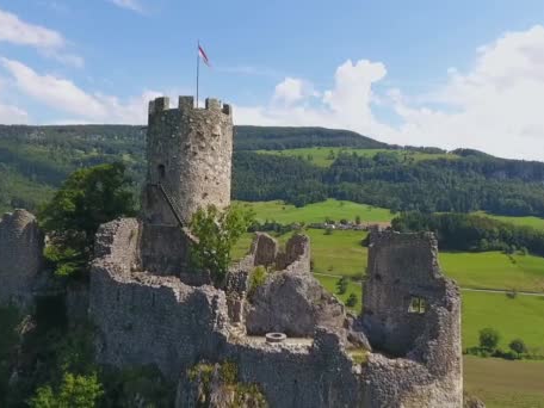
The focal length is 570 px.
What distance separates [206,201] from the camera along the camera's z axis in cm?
2880

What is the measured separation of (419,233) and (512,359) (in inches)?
2403

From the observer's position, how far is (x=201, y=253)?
84.0 feet

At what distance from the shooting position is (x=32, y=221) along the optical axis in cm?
2626

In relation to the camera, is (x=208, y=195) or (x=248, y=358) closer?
(x=248, y=358)

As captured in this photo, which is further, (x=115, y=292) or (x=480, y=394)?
(x=480, y=394)

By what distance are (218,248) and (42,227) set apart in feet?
28.1

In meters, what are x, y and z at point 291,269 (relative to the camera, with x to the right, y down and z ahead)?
(0.90, 3.00, 26.41)

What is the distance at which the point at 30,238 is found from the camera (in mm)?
26098

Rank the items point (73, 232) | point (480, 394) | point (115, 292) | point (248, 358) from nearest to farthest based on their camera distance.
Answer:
1. point (248, 358)
2. point (115, 292)
3. point (73, 232)
4. point (480, 394)

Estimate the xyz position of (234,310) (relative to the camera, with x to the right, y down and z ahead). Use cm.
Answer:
(-152, 431, 2306)

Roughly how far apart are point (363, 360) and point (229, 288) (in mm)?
7997

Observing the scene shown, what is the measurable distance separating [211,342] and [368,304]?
9093 millimetres

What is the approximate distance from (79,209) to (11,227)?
3187 millimetres

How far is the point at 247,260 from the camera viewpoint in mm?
26557

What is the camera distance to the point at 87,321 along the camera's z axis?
23349mm

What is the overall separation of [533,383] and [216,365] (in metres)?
58.1

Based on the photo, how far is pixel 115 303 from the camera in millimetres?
21984

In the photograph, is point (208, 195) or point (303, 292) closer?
point (303, 292)

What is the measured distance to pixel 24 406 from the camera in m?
23.3

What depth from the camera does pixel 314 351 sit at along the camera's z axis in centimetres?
1742

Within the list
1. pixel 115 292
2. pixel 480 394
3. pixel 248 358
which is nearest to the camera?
pixel 248 358

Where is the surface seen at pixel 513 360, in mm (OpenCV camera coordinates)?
(31508, 20479, 75634)
